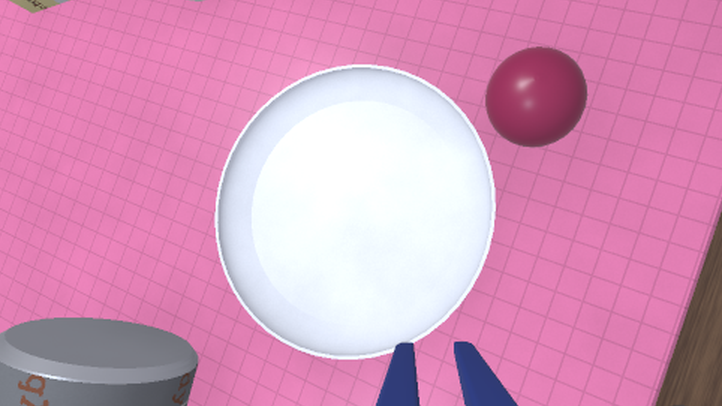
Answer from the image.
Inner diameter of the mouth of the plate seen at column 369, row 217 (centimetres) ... 14
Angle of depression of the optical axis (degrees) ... 69
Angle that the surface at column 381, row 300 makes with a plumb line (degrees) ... 90
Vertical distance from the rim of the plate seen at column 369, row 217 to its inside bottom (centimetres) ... 1
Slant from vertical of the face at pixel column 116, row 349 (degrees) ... 0
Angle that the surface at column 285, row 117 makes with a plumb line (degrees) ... 60
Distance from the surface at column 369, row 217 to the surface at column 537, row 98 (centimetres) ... 10
